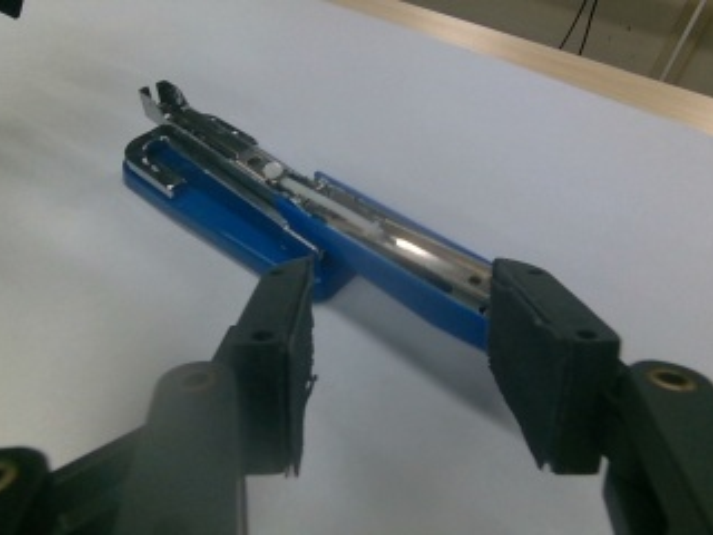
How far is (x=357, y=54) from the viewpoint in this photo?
346mm

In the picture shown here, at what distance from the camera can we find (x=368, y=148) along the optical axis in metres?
0.267

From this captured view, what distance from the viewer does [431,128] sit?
28.3cm

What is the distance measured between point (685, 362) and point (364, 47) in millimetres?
287

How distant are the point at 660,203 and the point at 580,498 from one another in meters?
0.165

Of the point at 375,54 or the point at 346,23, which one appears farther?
the point at 346,23

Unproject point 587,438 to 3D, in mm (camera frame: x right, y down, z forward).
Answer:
(34, 25, 70)

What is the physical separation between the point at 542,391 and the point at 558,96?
0.955ft

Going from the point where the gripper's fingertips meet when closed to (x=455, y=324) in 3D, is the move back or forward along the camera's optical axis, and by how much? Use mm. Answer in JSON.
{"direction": "forward", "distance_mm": 45}

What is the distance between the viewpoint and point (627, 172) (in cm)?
26.0

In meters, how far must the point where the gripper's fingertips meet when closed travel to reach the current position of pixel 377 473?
0.068

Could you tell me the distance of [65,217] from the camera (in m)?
0.223

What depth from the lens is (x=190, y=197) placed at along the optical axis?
219mm

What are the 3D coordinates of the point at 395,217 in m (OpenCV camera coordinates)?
(0.014, -0.018, 0.179)

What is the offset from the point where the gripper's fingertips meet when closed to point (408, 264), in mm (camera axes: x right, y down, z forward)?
(8, -8, 50)

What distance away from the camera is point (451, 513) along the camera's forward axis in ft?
0.465

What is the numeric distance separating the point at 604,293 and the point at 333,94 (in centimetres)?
19.9

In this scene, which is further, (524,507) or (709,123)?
(709,123)

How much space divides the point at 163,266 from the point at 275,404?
0.151 metres

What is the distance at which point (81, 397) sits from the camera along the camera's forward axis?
0.163 meters

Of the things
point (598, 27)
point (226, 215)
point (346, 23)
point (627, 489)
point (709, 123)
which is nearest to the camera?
point (627, 489)

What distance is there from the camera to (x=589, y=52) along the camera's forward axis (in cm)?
128.8

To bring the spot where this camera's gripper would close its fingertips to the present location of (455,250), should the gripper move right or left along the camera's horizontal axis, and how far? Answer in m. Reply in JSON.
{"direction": "right", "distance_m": 0.024}

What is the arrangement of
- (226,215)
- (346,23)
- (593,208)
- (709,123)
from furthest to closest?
(346,23) → (709,123) → (593,208) → (226,215)

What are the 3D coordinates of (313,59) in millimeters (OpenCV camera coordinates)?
(-30, -146, 339)

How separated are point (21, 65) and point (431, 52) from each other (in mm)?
280

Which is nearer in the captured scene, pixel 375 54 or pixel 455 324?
pixel 455 324
